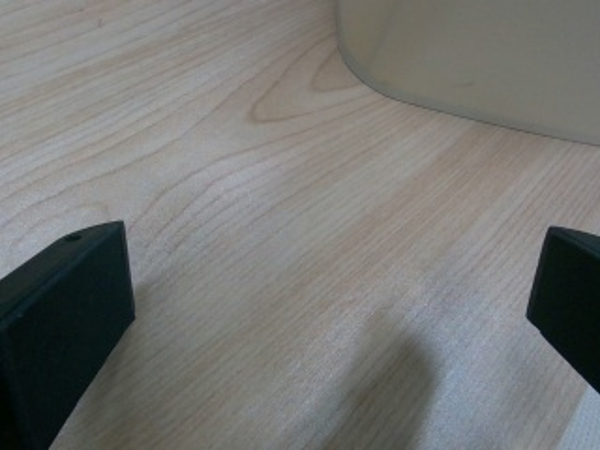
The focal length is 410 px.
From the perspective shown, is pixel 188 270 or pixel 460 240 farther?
pixel 460 240

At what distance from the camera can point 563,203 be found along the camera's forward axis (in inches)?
5.87

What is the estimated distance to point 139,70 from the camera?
0.131 metres

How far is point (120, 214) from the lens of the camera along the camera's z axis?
0.107 m

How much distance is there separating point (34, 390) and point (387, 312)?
8.3 cm

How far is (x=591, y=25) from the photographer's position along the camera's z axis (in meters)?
0.123

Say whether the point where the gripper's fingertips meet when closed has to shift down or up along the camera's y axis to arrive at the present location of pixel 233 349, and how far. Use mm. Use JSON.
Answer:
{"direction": "down", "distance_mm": 23}

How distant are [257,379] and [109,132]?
81 millimetres

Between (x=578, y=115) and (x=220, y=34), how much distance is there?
137 millimetres

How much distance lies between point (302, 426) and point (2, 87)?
0.125m

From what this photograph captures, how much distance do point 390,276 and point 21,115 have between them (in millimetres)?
115

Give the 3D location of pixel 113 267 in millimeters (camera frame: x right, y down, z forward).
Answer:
(-35, 8, 77)

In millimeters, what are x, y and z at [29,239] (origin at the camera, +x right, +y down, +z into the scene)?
(-67, 3, 98)

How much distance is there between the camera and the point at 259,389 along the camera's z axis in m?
0.096

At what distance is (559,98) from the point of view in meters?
0.148

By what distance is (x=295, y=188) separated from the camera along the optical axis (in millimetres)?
124

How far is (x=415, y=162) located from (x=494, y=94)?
0.132 ft

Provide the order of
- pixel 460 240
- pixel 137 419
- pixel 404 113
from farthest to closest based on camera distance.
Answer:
1. pixel 404 113
2. pixel 460 240
3. pixel 137 419

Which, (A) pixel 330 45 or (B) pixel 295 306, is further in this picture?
(A) pixel 330 45

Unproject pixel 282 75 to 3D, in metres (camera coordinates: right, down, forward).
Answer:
(-0.006, -0.053, 0.145)

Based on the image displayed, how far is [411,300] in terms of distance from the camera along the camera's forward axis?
0.380 ft

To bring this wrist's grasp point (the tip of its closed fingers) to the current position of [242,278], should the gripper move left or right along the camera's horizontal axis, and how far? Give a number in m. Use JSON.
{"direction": "left", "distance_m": 0.023}

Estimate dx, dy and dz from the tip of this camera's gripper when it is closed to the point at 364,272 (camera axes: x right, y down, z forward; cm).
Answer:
(1.1, 0.6, 0.3)

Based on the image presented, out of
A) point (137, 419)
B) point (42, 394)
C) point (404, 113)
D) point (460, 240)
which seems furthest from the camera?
point (404, 113)

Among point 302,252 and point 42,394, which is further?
point 302,252

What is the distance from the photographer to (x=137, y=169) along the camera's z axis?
114 millimetres

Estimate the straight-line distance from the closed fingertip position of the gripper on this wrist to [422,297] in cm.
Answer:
3.1
